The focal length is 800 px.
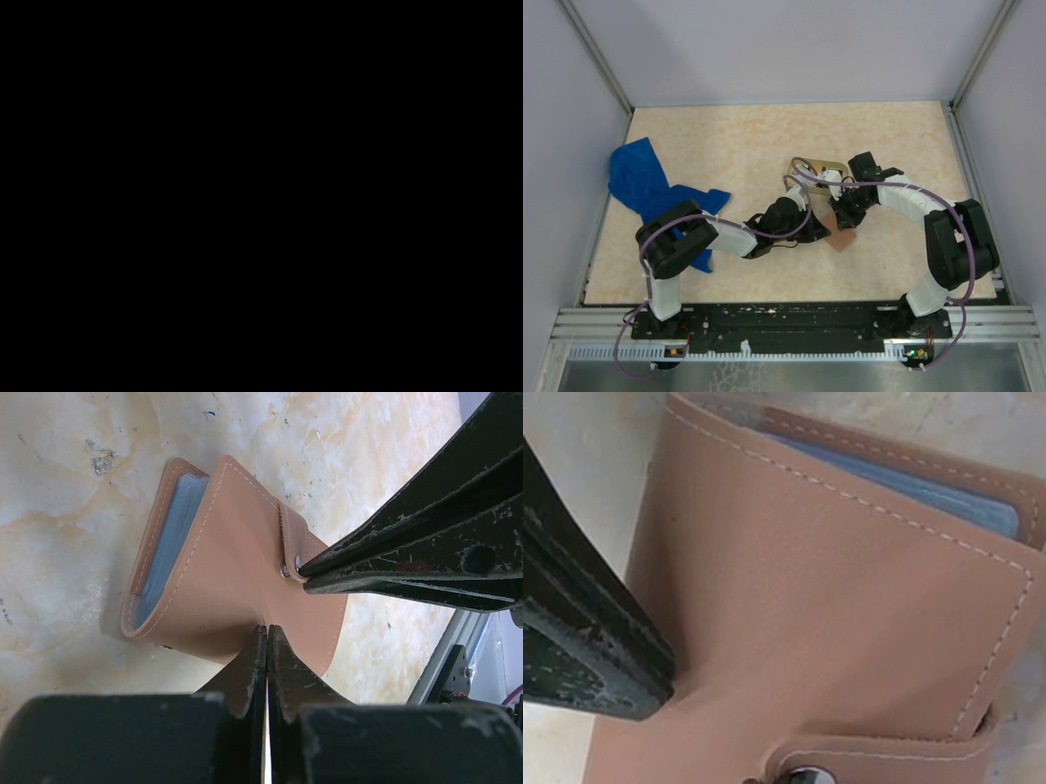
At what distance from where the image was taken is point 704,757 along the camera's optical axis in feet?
0.503

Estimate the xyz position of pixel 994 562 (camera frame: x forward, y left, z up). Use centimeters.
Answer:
(13.1, -3.4, 0.4)

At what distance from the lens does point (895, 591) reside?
0.446 ft

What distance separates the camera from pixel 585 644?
0.398 feet

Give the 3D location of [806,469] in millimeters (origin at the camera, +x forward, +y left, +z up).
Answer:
(137, -4, 20)

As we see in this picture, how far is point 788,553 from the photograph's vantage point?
0.140 metres

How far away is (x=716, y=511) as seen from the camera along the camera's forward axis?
144 millimetres

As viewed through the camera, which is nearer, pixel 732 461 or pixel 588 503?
pixel 732 461

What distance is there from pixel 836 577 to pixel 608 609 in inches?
1.51

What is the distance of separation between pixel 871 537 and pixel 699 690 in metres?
0.044

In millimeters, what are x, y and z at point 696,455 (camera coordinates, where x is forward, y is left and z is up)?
(143, 15, 23)

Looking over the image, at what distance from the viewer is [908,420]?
0.504ft

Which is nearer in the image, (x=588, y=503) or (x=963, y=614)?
(x=963, y=614)

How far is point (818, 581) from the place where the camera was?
0.457ft

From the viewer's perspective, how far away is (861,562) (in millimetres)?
137

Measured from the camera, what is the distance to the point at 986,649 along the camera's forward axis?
13.5 cm

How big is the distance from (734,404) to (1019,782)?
9.6 cm

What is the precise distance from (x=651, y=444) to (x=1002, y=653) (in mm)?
83

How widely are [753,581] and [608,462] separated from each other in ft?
0.159

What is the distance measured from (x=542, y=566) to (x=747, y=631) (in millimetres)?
43
